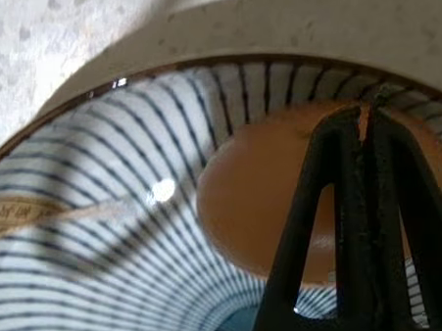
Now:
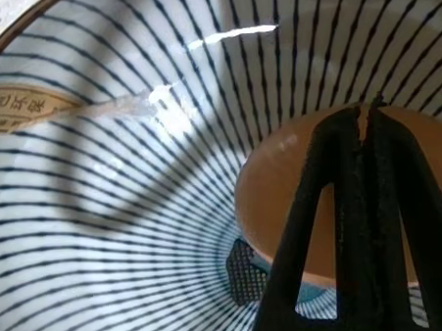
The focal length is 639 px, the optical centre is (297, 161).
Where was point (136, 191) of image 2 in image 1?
[119, 286]
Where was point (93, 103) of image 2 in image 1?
[77, 207]
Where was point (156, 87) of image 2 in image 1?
[137, 191]
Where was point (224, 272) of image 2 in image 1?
out of view
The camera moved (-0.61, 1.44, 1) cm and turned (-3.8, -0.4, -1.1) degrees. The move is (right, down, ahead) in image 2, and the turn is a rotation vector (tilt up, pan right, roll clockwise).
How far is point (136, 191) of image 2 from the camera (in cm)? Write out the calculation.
Match in image 1: (119, 286)
Lens distortion: small
Without the rotation = (119, 286) rotated by (3.8, 0.4, 1.1) degrees = (124, 239)
Shift in y = 239 - 191 = 48 px
Pixels from centre = 239 - 161 = 78 px
Depth = (focal length × move down - pixels from centre × move ahead) / shift = (639 × 1.44 - 78 × 1) / 48 = (920.16 - 78) / 48 = 842.16 / 48 = 17.5 cm
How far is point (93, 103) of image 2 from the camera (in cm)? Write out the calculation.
Match in image 1: (77, 207)
Lens distortion: small
Without the rotation = (77, 207) rotated by (3.8, 0.4, 1.1) degrees = (82, 160)
Shift in y = 160 - 103 = 57 px
Pixels from centre = 160 - 161 = -1 px
Depth = (focal length × move down - pixels from centre × move ahead) / shift = (639 × 1.44 - (-1) × 1) / 57 = (920.16 - (-1)) / 57 = 921.16 / 57 = 16.2 cm
